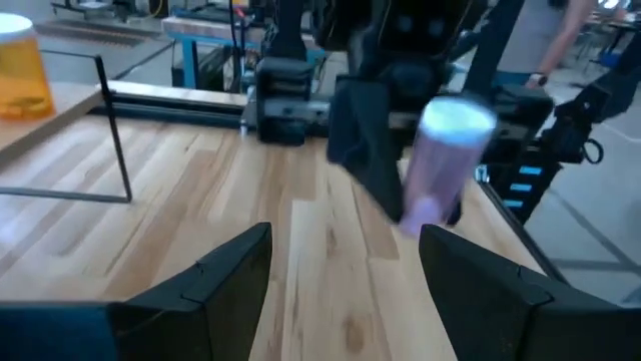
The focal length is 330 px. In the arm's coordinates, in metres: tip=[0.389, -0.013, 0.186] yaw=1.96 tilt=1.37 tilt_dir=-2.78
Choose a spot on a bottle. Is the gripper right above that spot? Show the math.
Bottle: at (441, 161)
Spot straight below the gripper: below the image
Gap right in the image ≈ 0.034 m
Gap up in the image ≈ 0.028 m
Image right, in the arm's axes = (cos(yaw), sin(yaw)) = (cos(1.96), sin(1.96)) = (-0.379, 0.925)
Image up, in the arm's axes = (-sin(yaw), cos(yaw)) = (-0.925, -0.379)
Move = gap right × image right + gap up × image up = 0.034 × (-0.379, 0.925) + 0.028 × (-0.925, -0.379) = (-0.039, 0.021) m
Goal = tip + move = (0.389, -0.013) + (-0.039, 0.021) = (0.350, 0.008) m
Length of the move = √((-0.039)² + 0.021²) = 0.044 m
Lined up (within 0.02 m)? 0.044 ≥ 0.02, so no
